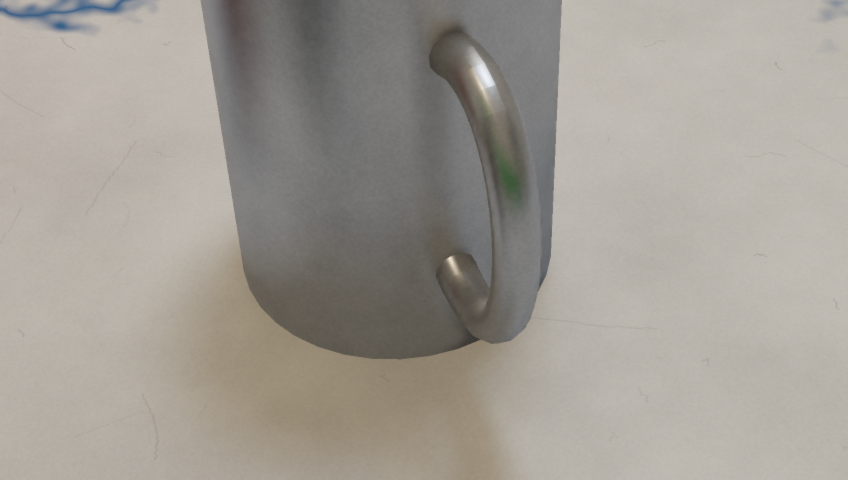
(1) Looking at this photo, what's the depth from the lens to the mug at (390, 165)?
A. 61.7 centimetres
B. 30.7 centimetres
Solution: B
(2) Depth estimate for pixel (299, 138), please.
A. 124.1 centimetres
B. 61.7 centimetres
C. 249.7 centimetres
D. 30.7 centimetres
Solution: D
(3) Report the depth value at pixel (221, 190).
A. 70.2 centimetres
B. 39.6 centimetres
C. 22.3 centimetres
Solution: B
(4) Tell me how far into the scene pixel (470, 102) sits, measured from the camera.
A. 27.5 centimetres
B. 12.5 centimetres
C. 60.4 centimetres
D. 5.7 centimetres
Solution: A
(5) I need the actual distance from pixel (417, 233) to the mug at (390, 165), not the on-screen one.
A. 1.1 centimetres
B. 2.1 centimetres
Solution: B
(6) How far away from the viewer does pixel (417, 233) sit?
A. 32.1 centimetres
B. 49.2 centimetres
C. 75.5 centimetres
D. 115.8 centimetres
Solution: A
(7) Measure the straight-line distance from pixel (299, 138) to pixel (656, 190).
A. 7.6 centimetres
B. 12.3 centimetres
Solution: B
